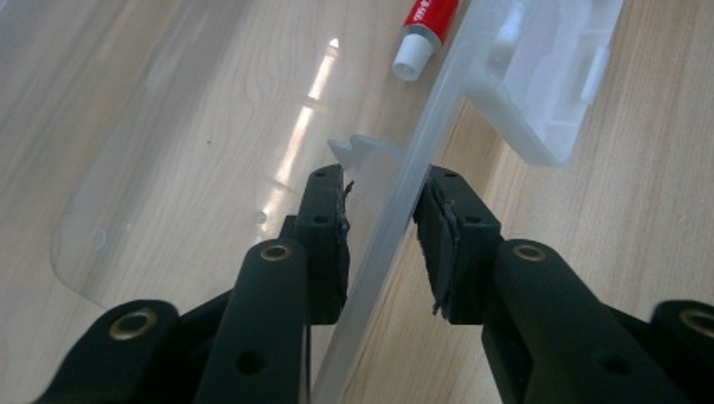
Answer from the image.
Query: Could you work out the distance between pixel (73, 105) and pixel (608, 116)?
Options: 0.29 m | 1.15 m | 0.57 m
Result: 0.29 m
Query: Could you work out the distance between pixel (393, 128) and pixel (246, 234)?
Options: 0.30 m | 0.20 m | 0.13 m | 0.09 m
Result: 0.09 m
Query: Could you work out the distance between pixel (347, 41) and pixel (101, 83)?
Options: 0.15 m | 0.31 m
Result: 0.15 m
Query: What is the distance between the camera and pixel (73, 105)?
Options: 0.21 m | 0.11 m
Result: 0.21 m
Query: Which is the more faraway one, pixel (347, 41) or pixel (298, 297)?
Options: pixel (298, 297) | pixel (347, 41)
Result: pixel (347, 41)
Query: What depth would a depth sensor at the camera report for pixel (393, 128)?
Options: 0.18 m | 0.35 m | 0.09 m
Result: 0.18 m
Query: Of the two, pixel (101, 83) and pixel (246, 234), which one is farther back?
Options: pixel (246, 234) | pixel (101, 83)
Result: pixel (101, 83)
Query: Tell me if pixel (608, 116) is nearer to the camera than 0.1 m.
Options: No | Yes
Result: No
